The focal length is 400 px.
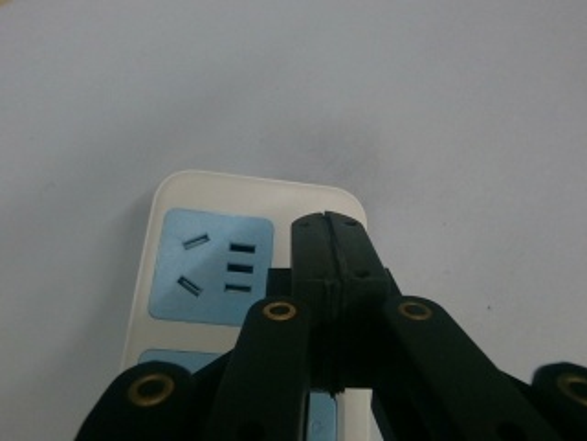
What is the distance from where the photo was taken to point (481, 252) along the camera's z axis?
17.2 centimetres

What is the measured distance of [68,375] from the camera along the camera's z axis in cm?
13.0

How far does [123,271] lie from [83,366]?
34mm

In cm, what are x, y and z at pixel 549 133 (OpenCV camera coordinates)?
(12.9, -4.4, 20.2)

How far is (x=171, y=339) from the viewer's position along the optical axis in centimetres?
11.1

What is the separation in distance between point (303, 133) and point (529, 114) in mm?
120

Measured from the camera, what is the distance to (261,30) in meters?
0.194

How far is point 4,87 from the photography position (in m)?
0.161

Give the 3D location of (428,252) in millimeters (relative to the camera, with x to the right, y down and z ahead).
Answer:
(56, 13, 168)

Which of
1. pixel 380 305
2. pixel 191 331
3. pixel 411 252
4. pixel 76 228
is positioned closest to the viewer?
pixel 380 305

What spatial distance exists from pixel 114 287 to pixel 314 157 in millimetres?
96

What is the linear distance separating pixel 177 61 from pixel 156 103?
0.97 inches

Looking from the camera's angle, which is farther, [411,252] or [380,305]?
[411,252]

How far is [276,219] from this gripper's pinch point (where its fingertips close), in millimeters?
22

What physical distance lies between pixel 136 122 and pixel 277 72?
0.068 meters

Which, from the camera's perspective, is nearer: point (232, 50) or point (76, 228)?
point (76, 228)

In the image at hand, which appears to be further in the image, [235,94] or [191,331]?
[235,94]

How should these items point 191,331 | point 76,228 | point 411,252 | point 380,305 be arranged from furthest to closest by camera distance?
point 411,252, point 76,228, point 191,331, point 380,305

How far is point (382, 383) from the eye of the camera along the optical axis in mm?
69

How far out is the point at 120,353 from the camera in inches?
5.29

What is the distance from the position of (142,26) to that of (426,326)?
18.4 cm

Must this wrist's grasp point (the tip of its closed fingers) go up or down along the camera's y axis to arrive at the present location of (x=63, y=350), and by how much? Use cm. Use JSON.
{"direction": "down", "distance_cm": 3.6}

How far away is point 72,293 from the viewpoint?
0.454ft

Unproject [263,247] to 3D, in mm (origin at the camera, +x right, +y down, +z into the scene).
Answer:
(-10, 8, 126)

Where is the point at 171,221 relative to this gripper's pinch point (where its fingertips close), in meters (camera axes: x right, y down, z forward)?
(-0.045, -0.007, 0.009)

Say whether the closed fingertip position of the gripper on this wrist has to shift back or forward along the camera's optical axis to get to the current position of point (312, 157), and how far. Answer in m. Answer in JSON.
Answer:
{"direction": "forward", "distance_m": 0.061}

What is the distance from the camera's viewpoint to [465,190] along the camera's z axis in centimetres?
18.2
